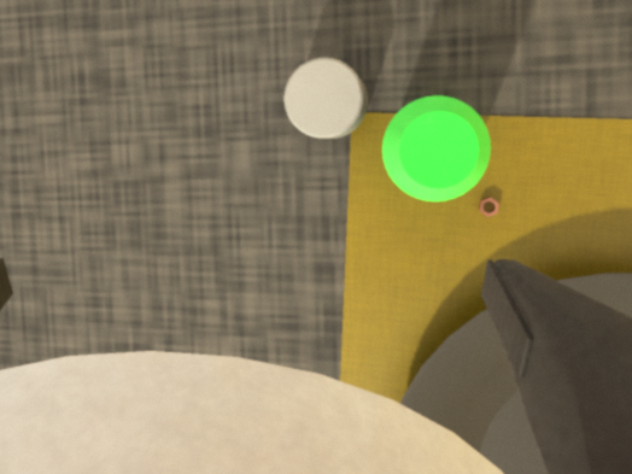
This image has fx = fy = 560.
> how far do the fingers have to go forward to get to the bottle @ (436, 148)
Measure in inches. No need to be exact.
approx. 4in
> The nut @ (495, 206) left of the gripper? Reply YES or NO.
NO
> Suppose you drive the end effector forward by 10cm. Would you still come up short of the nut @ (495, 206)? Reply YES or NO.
YES
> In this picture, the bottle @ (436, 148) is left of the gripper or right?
right
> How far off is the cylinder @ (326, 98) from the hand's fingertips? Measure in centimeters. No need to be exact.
approx. 19cm
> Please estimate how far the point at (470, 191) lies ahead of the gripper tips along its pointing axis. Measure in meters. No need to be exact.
approx. 0.18m
